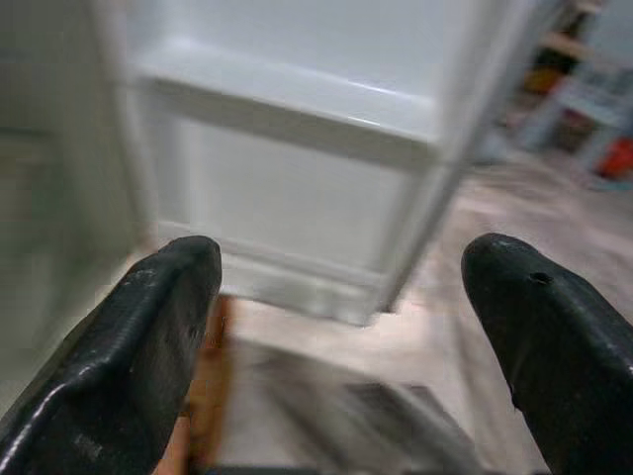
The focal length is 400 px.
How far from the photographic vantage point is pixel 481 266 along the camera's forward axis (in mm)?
96

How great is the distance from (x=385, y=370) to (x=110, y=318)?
0.954 meters

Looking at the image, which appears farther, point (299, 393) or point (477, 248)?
point (299, 393)

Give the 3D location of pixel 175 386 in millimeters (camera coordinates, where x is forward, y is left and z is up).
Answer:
(74, 27, -28)

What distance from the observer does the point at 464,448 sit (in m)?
0.865

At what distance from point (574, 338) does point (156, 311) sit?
0.223 ft

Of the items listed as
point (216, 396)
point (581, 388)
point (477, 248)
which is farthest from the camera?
point (216, 396)

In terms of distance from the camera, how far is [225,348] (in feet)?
2.861

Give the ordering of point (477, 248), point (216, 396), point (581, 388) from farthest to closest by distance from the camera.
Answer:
point (216, 396)
point (477, 248)
point (581, 388)

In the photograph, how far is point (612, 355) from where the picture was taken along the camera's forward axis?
59 millimetres

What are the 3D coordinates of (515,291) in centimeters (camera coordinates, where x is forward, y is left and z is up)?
(8.1, -4.0, -1.1)

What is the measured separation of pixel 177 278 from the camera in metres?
0.074

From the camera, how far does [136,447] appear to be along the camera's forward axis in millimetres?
64

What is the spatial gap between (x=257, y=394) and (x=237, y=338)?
134 mm

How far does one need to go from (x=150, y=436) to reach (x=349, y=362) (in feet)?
3.015

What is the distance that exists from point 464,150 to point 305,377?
67.8cm

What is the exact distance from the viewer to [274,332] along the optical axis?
958mm

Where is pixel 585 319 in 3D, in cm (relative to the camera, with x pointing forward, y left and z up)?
(6.4, -4.3, -1.3)

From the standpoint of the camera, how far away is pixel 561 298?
69mm

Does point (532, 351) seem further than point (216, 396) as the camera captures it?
No

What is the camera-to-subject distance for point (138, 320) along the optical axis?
0.062 metres
